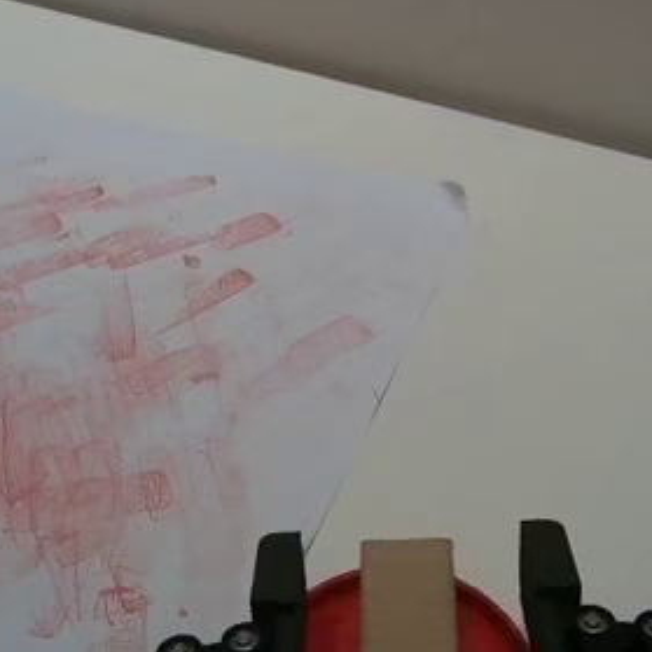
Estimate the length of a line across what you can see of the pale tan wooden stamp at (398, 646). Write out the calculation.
Physical span: about 1.6 cm
Opposite edges: (363, 646), (456, 646)
Span in pixels = 456 - 363 = 93 px
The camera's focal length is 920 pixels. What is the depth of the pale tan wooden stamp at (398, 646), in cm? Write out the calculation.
Distance = focal length * physical span / span in pixels = 920 * 1.6 / 93 = 15.8 cm
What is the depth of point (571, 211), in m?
0.296
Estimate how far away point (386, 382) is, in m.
0.259
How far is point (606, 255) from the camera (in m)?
0.283
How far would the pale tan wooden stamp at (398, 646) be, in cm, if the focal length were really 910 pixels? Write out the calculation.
Distance = focal length * physical span / span in pixels = 910 * 1.6 / 93 = 15.7 cm
